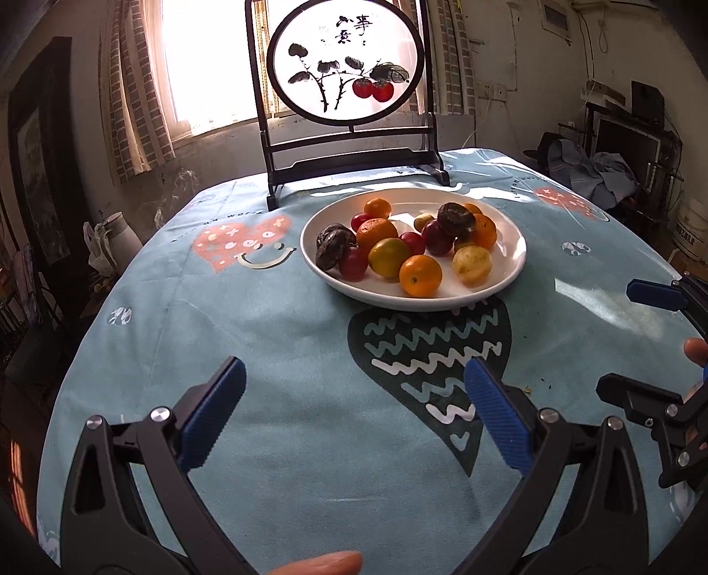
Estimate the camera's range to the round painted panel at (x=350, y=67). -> 40 centimeters.
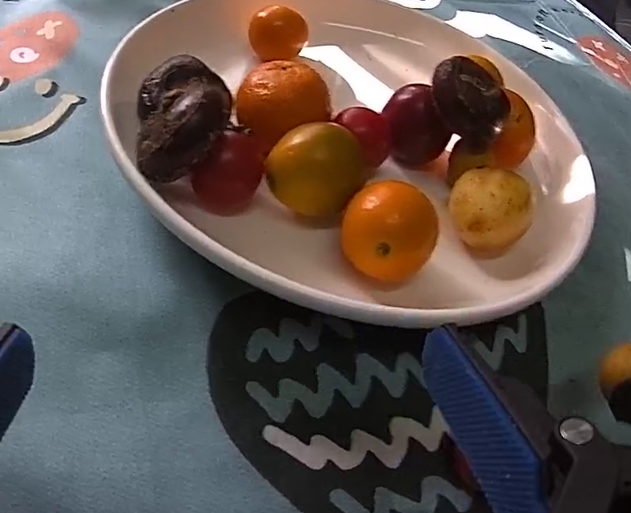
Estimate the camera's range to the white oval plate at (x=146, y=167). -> 17 centimeters.
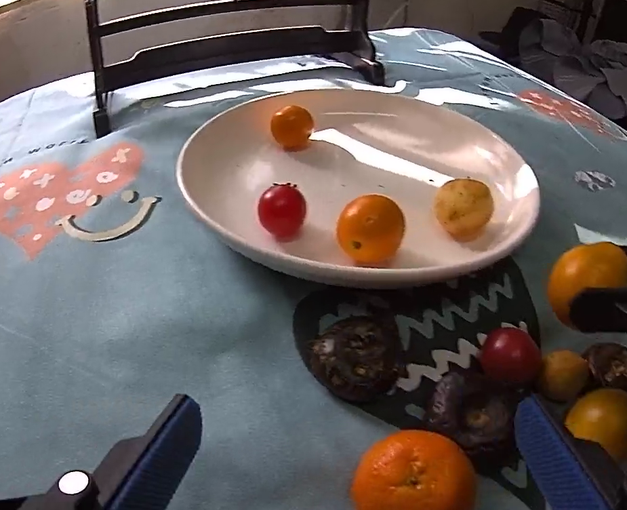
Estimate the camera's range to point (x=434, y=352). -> 20 centimeters.
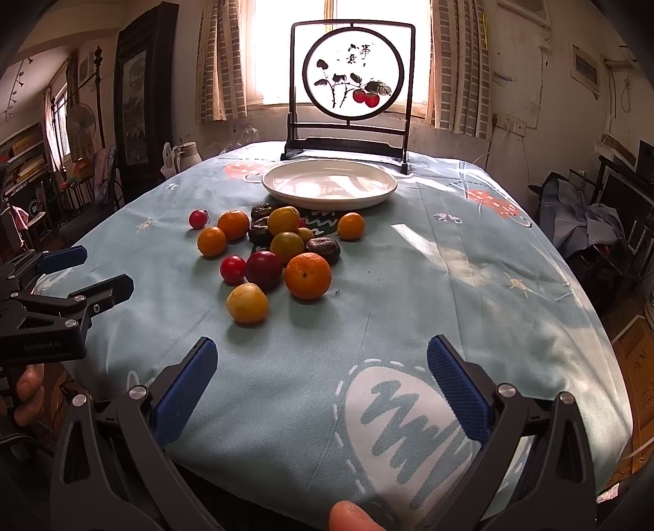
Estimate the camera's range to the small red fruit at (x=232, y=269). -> 25 centimeters.
